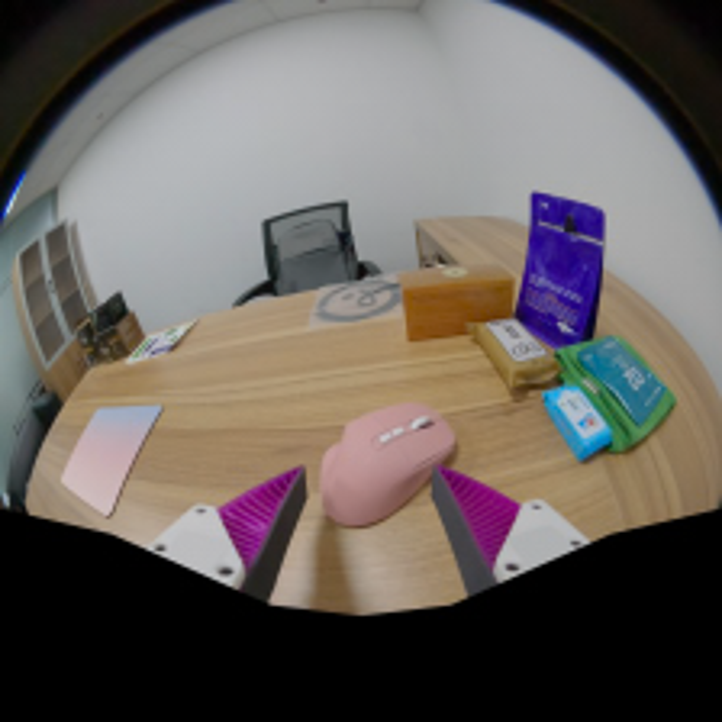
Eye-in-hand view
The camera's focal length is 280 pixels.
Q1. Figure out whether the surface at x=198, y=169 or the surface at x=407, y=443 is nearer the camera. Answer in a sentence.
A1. It's the surface at x=407, y=443.

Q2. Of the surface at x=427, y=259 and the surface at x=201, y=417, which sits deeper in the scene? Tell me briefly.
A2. The surface at x=427, y=259, I'd say.

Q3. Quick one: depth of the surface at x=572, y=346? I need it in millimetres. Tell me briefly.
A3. Roughly 261 mm from the viewpoint.

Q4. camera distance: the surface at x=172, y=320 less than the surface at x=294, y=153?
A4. No.

